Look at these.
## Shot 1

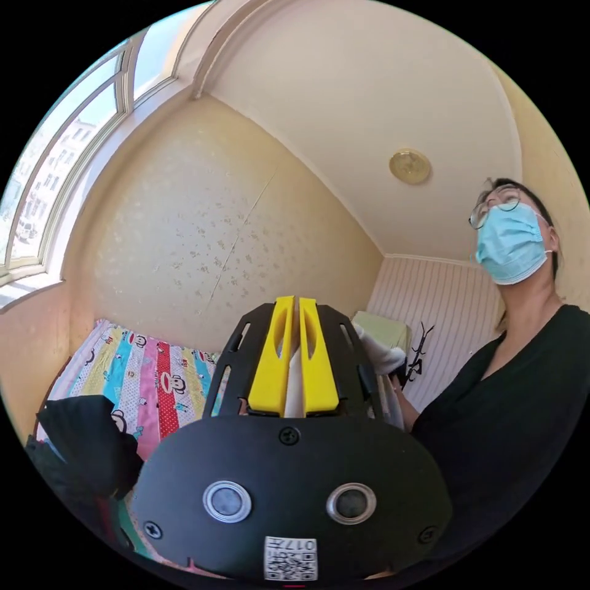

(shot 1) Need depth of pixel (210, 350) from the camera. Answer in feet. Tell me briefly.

It's roughly 4.4 ft from the lens.

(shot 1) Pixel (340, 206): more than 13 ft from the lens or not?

no

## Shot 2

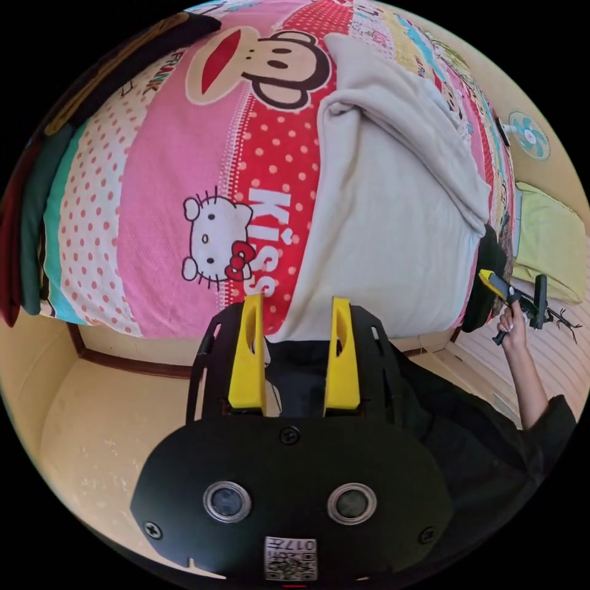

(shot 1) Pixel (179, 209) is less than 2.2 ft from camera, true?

no

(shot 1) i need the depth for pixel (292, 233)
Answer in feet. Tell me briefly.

About 5.2 ft.

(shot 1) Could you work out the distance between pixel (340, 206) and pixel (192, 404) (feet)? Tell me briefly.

They're about 7.5 ft apart.

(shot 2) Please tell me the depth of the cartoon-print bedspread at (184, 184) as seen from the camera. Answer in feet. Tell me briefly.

About 0.3 ft from the camera.

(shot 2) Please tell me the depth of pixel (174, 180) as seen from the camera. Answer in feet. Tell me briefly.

Roughly 0.3 ft.

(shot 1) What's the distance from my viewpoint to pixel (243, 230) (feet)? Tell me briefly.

About 4.3 ft.

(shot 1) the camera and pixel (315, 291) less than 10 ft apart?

yes

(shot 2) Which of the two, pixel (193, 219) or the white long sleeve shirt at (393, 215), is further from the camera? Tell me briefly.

The white long sleeve shirt at (393, 215).

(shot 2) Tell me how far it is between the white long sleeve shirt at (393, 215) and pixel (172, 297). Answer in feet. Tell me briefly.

Somewhere around 0.7 ft.

